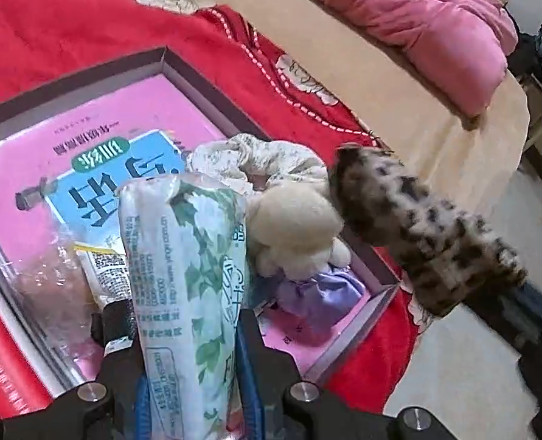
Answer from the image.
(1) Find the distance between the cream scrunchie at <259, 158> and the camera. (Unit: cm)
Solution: About 27 cm from the camera.
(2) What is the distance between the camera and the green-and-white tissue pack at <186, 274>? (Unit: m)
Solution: I'd say 0.08 m.
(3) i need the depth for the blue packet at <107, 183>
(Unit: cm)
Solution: Roughly 26 cm from the viewpoint.
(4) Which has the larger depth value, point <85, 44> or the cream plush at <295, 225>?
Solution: Looks like point <85, 44>.
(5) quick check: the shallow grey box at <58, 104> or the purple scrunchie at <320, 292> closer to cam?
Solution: The purple scrunchie is the nearer one.
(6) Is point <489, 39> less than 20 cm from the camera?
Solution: nope
